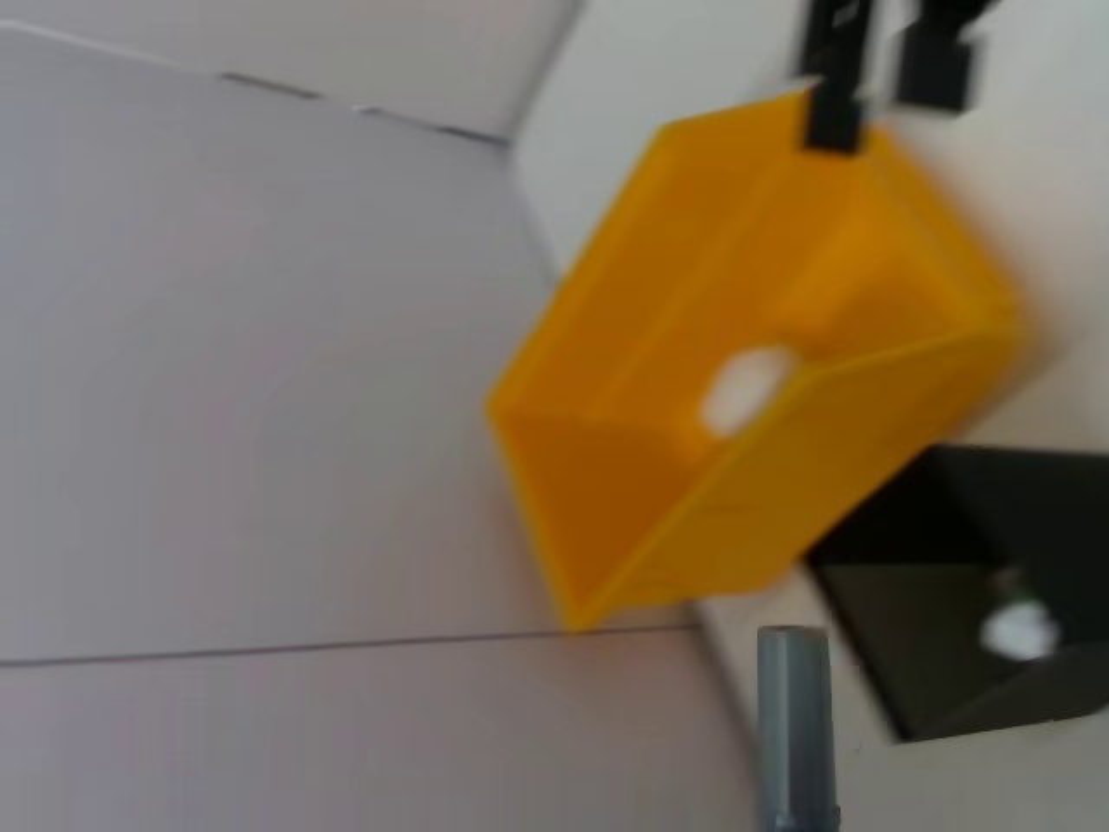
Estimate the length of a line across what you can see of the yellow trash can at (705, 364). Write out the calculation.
True size ≈ 23.5 cm
Edge pixels: (525, 517), (926, 179)
Size in pixels = √((926 - 525)² + (517 - 179)²) = 524 px
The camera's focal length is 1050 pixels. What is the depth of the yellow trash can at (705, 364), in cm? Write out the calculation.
Depth = focal length × true size / size in pixels = 1050 × 23.5 / 524 = 47.1 cm
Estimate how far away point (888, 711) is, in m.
0.346
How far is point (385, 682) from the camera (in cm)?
47.7
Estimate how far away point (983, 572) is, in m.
0.420
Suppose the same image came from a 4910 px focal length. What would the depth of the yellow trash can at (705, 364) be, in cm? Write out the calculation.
Depth = focal length × true size / size in pixels = 4910 × 23.5 / 524 = 220.2 cm
